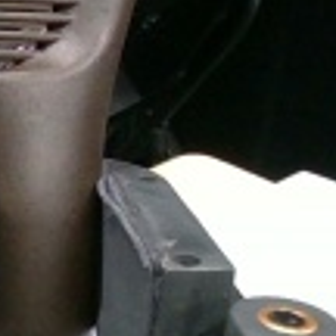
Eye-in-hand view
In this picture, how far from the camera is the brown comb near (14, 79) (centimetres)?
About 9.6 centimetres
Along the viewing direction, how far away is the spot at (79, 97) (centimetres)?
About 10.0 centimetres
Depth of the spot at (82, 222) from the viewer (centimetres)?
About 10.2 centimetres
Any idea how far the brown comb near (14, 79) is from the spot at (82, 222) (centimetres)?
About 2.4 centimetres
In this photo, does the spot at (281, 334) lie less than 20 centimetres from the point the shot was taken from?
Yes
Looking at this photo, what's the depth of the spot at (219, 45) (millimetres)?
About 823 millimetres
